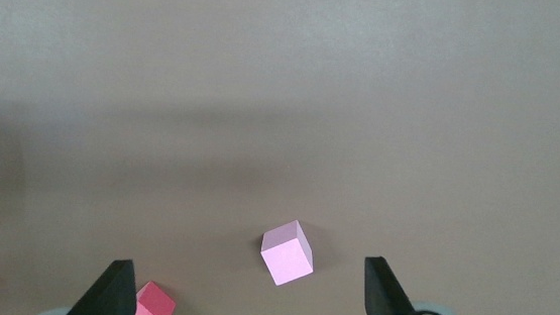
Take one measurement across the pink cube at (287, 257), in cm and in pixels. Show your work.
True size ≈ 7.9 cm
Edges: (276, 228), (296, 278)
Size in pixels = sqrt((296 - 276)^2 + (278 - 228)^2) = 54 px
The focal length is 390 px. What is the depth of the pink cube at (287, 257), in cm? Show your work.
Depth = focal length * true size / size in pixels = 390 * 7.9 / 54 = 57.1 cm
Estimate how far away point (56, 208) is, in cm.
64.6
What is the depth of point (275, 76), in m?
0.594
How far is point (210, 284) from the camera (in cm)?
65.6
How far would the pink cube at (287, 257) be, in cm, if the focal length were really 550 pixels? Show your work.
Depth = focal length * true size / size in pixels = 550 * 7.9 / 54 = 80.5 cm
